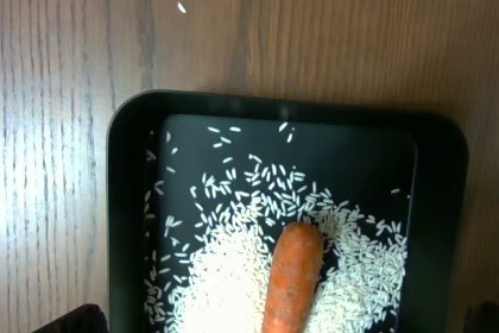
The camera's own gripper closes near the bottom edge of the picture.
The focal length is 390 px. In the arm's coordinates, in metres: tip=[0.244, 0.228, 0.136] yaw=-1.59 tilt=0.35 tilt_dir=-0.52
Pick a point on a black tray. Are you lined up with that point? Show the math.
Black tray: pixel (415, 137)
Spot straight below the gripper: (242, 207)
Offset right in the image: about 0.107 m
Offset up in the image: about 0.044 m
Image right, in the arm's axes = (cos(yaw), sin(yaw)) = (cos(-1.59), sin(-1.59)) = (-0.019, -1.000)
Image up, in the arm's axes = (-sin(yaw), cos(yaw)) = (1.000, -0.019)
Move = offset right * image right + offset up * image up = 0.107 * (-0.019, -1.000) + 0.044 * (1.000, -0.019) = (0.042, -0.108) m
New position = tip + move = (0.244, 0.228) + (0.042, -0.108) = (0.286, 0.120) m
Length of the move = sqrt(0.042^2 + (-0.108)^2) = 0.116 m
Lined up (within 0.02 m)? 0.116 >= 0.02, so no
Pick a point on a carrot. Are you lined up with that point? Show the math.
Carrot: pixel (298, 252)
Spot straight below the gripper: (242, 207)
Offset right in the image: about 0.029 m
Offset up in the image: about -0.021 m
Image right, in the arm's axes = (cos(yaw), sin(yaw)) = (cos(-1.59), sin(-1.59)) = (-0.019, -1.000)
Image up, in the arm's axes = (-sin(yaw), cos(yaw)) = (1.000, -0.019)
Move = offset right * image right + offset up * image up = 0.029 * (-0.019, -1.000) + (-0.021) * (1.000, -0.019) = (-0.022, -0.029) m
New position = tip + move = (0.244, 0.228) + (-0.022, -0.029) = (0.222, 0.199) m
Length of the move = sqrt((-0.022)^2 + (-0.029)^2) = 0.036 m
Lined up (within 0.02 m)? 0.036 >= 0.02, so no
